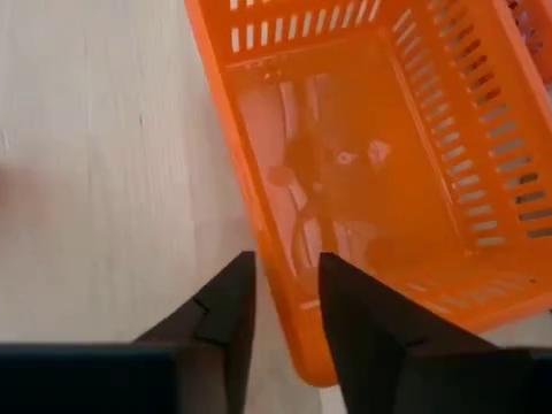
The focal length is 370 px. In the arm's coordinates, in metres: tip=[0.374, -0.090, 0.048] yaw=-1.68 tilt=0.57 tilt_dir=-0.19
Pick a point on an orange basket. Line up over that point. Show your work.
Orange basket: at (404, 159)
Going straight down, the gripper lands at: (291, 270)
Offset right in the picture ≈ 0.065 m
Offset up in the picture ≈ 0.056 m
Picture right, in the arm's axes = (cos(yaw), sin(yaw)) = (cos(-1.68), sin(-1.68)) = (-0.109, -0.994)
Picture up, in the arm's axes = (-sin(yaw), cos(yaw)) = (0.994, -0.109)
Move = offset right · picture right + offset up · picture up = 0.065 · (-0.109, -0.994) + 0.056 · (0.994, -0.109) = (0.049, -0.071) m
Goal = tip + move = (0.374, -0.090) + (0.049, -0.071) = (0.423, -0.161) m
Distance to move = √(0.049² + (-0.071)²) = 0.086 m
Lined up before moving (within 0.02 m)? 0.086 ≥ 0.02, so no
